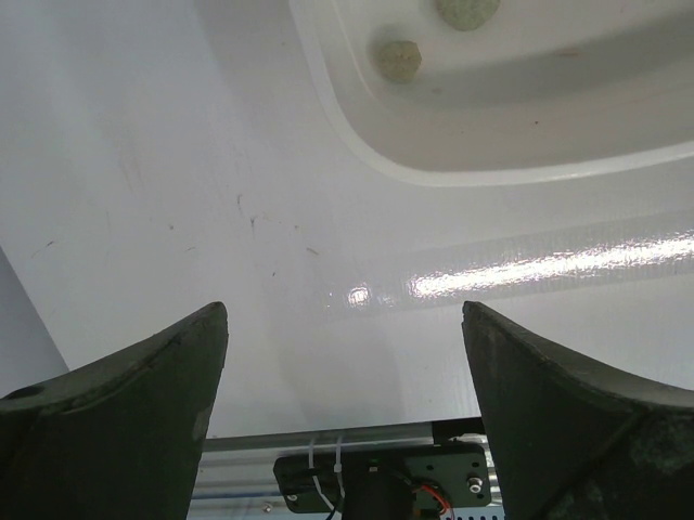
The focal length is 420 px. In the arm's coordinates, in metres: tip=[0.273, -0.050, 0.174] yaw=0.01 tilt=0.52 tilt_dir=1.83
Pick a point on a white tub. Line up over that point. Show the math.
White tub: pixel (565, 89)
Spot straight below the gripper: (377, 203)
Offset right in the picture ≈ 0.112 m
Offset up in the picture ≈ 0.076 m
Picture right, in the arm's axes = (cos(yaw), sin(yaw)) = (cos(0.01), sin(0.01)) = (1.000, 0.010)
Picture up, in the arm's axes = (-sin(yaw), cos(yaw)) = (-0.010, 1.000)
Move = offset right × picture right + offset up × picture up = 0.112 × (1.000, 0.010) + 0.076 × (-0.010, 1.000) = (0.111, 0.077) m
Target = tip + move = (0.273, -0.050) + (0.111, 0.077) = (0.384, 0.027) m
Length of the move = √(0.111² + 0.077²) = 0.135 m
Lined up to begin with (within 0.02 m)? 0.135 ≥ 0.02, so no
